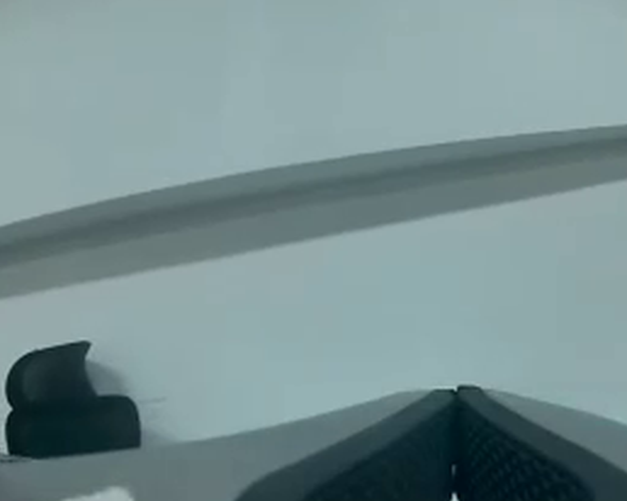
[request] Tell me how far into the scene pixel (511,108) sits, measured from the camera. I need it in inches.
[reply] 37.1
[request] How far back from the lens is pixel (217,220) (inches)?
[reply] 44.2
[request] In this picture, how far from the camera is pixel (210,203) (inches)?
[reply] 44.1
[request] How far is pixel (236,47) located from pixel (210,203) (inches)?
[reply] 18.3
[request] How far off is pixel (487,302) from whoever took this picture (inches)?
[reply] 38.4
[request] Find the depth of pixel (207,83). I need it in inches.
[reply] 41.1
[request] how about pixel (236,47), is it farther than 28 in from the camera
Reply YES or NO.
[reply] YES.
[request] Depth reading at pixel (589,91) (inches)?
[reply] 36.6
